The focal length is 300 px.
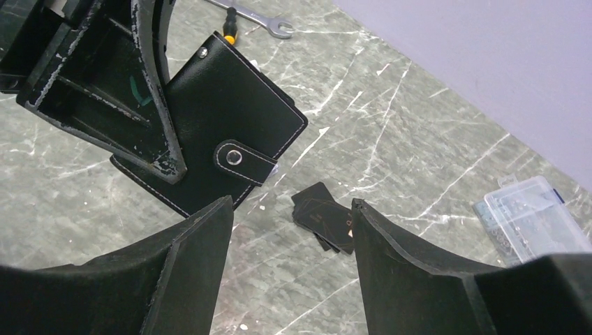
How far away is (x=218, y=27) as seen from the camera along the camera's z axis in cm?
53.3

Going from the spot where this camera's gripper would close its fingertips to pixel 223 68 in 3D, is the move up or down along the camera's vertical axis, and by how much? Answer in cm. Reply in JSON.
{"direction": "up", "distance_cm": 8.0}

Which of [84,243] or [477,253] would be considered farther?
[477,253]

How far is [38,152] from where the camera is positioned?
36.6 centimetres

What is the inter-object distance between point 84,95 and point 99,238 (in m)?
0.238

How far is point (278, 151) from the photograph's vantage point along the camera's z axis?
210mm

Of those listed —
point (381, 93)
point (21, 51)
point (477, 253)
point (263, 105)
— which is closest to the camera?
point (21, 51)

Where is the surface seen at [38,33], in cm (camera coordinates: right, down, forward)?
(-12.6, -6.4, 14.3)

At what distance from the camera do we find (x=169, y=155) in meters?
0.186

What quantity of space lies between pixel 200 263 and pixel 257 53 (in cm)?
48.5

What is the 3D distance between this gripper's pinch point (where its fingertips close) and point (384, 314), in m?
0.072

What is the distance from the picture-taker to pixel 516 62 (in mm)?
516

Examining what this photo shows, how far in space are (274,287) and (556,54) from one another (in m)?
0.555

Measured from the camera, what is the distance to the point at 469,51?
55.2 cm

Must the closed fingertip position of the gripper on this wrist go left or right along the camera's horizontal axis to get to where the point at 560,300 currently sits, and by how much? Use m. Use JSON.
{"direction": "right", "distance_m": 0.034}

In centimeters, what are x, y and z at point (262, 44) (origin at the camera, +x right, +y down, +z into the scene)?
(-6.9, -21.8, 54.2)

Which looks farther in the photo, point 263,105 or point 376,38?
point 376,38

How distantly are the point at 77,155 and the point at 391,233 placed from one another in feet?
1.373

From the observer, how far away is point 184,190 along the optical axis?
0.201m

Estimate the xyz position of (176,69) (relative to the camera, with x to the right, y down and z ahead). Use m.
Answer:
(-0.194, -0.151, 0.470)

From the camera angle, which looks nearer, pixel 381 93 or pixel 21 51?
pixel 21 51

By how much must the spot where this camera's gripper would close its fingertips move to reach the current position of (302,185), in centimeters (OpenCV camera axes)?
(0.7, 1.0, 28.6)

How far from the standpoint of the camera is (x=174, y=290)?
8.3 centimetres

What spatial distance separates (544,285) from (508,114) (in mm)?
671

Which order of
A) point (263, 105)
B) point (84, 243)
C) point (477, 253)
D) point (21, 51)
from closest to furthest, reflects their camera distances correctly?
point (21, 51)
point (263, 105)
point (84, 243)
point (477, 253)

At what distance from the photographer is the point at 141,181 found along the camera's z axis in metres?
0.195

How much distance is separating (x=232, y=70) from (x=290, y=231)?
25.9 centimetres
